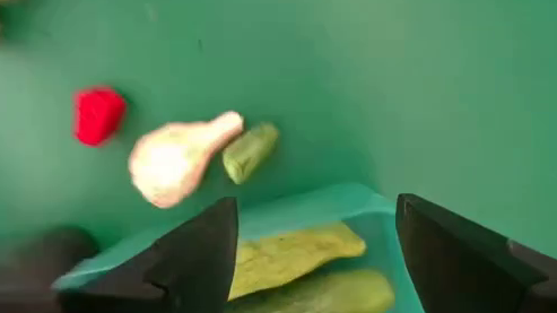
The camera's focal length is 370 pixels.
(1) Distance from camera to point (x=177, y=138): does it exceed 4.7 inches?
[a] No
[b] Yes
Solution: [b] Yes
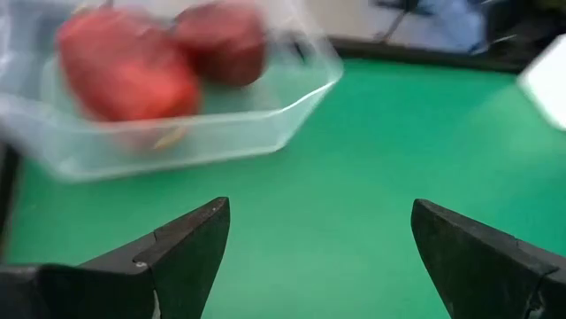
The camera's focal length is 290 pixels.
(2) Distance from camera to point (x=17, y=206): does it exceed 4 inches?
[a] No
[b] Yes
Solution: [b] Yes
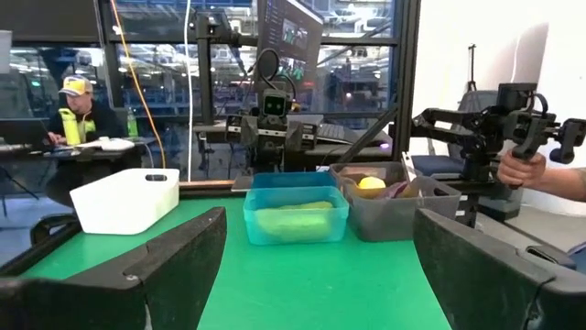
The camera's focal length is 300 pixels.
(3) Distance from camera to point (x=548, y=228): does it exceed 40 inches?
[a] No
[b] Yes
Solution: [b] Yes
